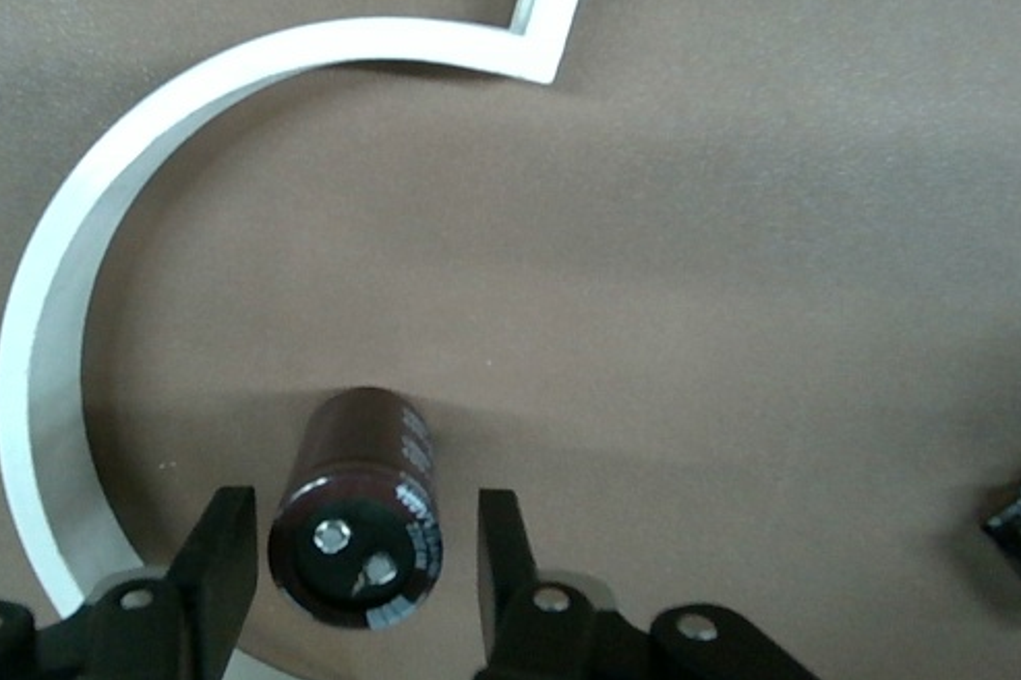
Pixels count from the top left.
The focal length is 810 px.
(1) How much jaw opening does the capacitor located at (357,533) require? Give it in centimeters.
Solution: about 2.7 cm
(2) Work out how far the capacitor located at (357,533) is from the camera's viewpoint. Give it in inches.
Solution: about 5.3 in
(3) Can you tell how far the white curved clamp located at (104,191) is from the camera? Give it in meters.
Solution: about 0.145 m
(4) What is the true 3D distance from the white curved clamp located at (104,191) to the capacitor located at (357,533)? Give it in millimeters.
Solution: about 75 mm
